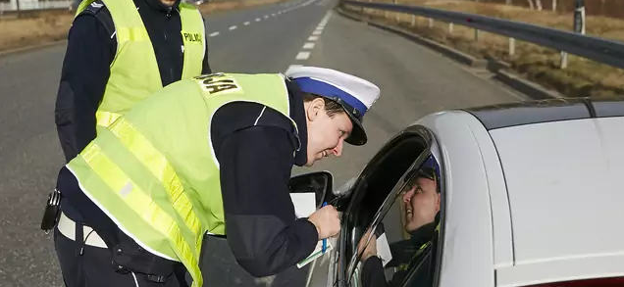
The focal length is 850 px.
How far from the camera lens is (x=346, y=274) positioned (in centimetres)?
243

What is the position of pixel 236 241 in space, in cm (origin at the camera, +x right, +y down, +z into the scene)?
(-18, 23, 201)

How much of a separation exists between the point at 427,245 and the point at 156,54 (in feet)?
5.64

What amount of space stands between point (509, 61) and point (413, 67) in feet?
5.52

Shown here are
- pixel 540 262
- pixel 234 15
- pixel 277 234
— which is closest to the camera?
pixel 540 262

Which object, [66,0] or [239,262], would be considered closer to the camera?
[239,262]

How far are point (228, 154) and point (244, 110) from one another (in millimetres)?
130

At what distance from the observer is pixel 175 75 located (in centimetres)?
342

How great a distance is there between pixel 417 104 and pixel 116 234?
331 inches

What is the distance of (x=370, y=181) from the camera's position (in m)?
2.84

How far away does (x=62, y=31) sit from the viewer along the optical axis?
26.5 m

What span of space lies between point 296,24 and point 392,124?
23038mm

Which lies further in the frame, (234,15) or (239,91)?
(234,15)

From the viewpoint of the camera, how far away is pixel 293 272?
458cm

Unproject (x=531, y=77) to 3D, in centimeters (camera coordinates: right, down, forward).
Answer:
(307, -92, 1187)

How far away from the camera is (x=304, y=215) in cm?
264

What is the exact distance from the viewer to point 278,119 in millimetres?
2034

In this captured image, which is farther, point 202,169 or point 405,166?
point 405,166

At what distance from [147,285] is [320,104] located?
673mm

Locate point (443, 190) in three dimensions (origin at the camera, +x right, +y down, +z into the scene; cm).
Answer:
(27, 10, 175)

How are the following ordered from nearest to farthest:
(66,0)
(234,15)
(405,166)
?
(405,166) → (234,15) → (66,0)

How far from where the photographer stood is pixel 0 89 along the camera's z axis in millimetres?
12487

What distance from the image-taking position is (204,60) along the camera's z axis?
11.8 ft
